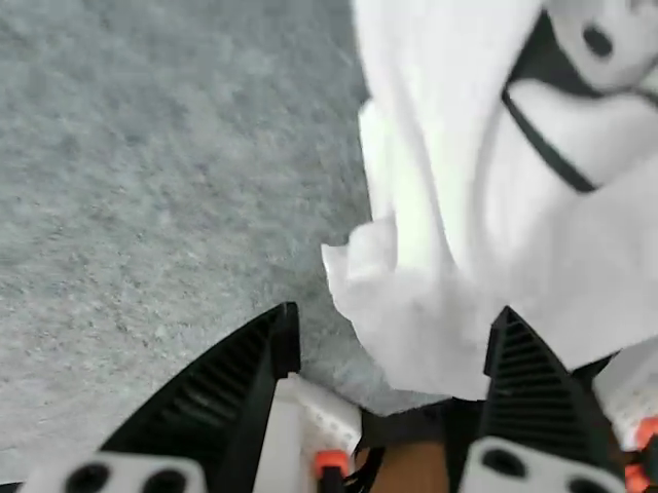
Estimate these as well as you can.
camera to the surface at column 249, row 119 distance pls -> 16.6 cm from the camera.
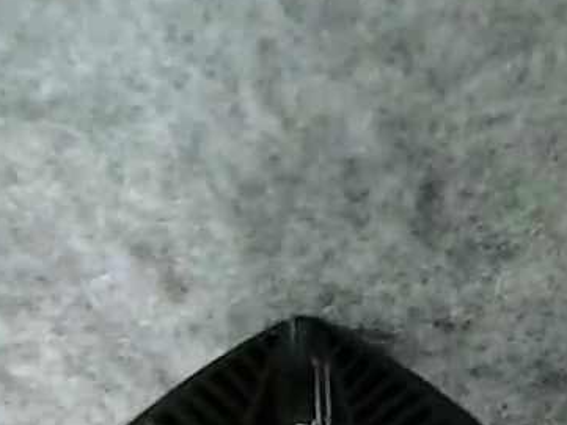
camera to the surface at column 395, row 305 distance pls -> 11.6 cm from the camera.
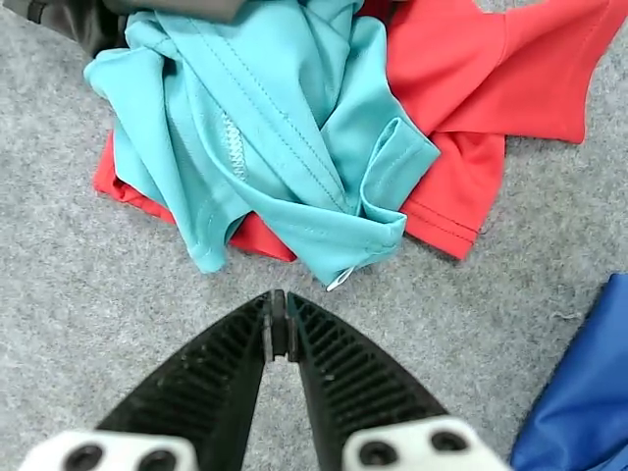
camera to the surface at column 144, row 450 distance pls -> 7.1 cm from the camera.
